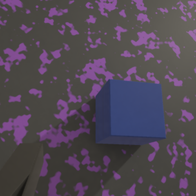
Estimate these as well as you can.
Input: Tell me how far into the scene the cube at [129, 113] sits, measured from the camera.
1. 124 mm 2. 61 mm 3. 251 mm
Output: 1
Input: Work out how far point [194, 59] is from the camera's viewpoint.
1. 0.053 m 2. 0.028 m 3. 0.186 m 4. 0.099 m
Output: 3
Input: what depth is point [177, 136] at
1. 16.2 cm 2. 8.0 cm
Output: 1
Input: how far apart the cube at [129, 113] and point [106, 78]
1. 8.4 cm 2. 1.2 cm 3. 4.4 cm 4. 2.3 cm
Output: 3
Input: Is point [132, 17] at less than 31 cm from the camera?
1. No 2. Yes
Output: 2
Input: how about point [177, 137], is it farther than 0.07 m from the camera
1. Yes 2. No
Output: 1
